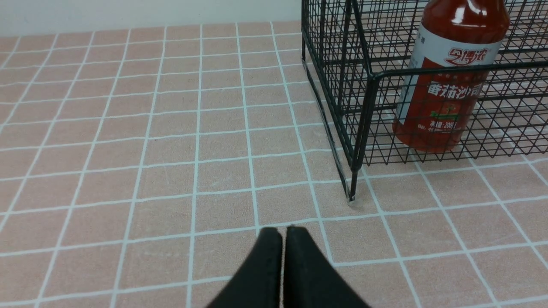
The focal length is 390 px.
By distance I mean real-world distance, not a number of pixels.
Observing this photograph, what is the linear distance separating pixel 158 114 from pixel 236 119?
8.2 cm

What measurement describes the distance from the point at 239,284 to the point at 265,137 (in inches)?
11.71

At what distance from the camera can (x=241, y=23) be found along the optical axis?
557 millimetres

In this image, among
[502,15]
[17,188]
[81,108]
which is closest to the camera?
[502,15]

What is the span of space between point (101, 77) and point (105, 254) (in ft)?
0.824

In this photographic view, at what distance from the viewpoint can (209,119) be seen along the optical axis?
0.396 m

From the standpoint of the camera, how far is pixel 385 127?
0.382m

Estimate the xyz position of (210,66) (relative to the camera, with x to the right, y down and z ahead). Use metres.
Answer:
(-0.079, -0.113, 0.473)

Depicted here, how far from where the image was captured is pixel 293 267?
9.2 cm

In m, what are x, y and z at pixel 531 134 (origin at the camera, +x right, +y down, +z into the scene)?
(0.247, -0.024, 0.376)

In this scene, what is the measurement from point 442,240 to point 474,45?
0.140 metres

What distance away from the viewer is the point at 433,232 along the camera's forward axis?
0.965ft

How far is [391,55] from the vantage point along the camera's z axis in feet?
1.575

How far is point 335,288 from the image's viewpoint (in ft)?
0.263

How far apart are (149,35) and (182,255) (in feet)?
1.186

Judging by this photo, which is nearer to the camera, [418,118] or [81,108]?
[418,118]

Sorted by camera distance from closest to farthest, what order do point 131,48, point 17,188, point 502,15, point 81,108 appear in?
point 502,15, point 17,188, point 81,108, point 131,48

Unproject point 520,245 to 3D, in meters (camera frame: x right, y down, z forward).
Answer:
(0.180, 0.064, 0.286)

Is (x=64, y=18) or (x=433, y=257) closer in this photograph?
(x=433, y=257)

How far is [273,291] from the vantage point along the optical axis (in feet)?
0.260

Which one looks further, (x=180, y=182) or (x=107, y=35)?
(x=107, y=35)

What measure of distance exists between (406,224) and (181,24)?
0.420 meters

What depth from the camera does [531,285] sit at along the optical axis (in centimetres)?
26.2
